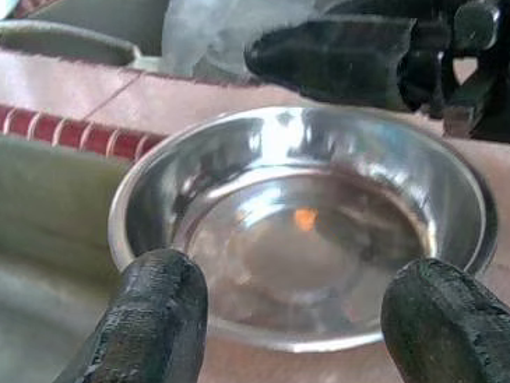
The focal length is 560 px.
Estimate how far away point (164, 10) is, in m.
0.662
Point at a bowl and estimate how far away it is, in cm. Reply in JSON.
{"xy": [299, 207], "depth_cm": 25.1}
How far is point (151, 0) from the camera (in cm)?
64.6
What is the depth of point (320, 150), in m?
0.256
